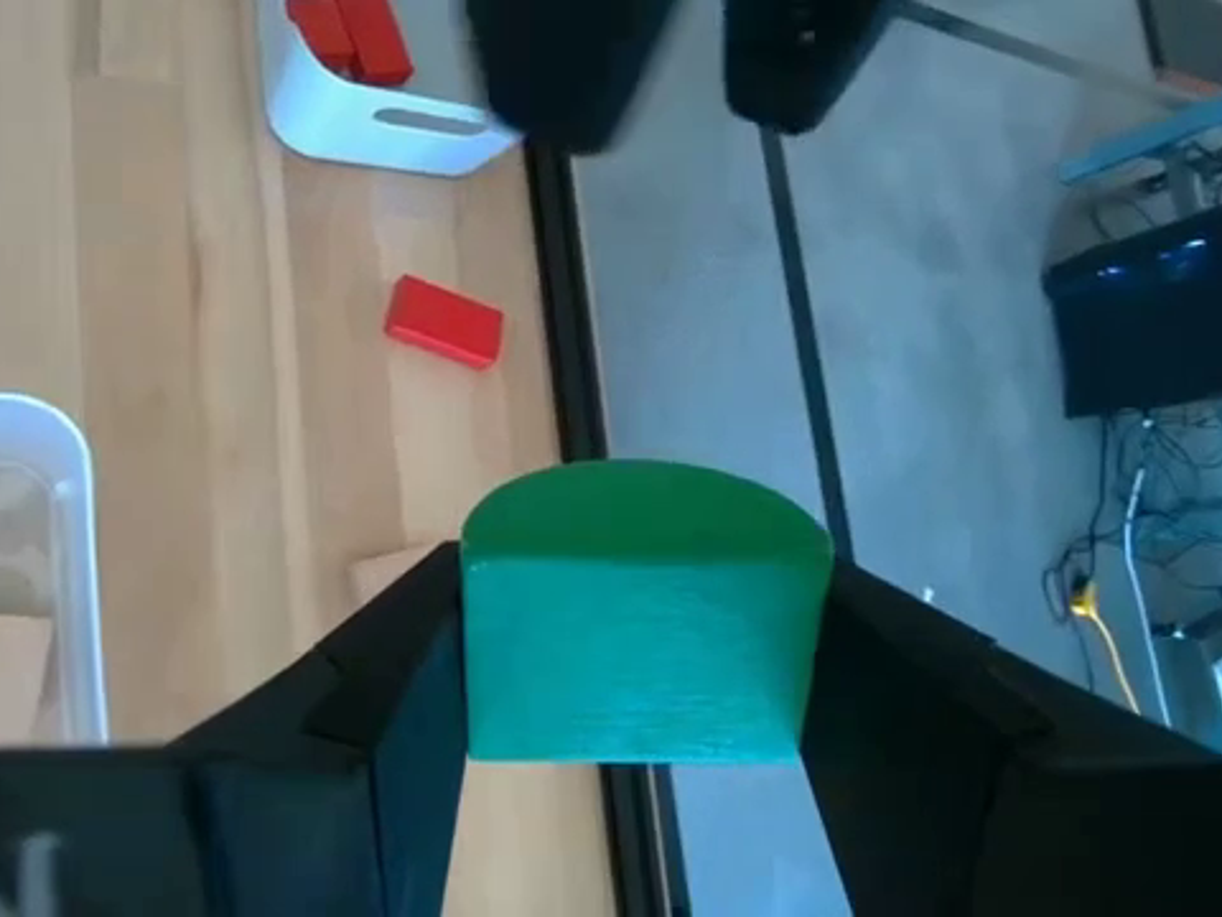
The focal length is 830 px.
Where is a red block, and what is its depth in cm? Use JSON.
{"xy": [441, 322], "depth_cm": 43.7}
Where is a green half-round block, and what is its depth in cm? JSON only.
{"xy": [645, 569], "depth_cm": 8.8}
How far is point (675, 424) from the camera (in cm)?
159.3
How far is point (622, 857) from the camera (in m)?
0.45
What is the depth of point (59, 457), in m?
0.31
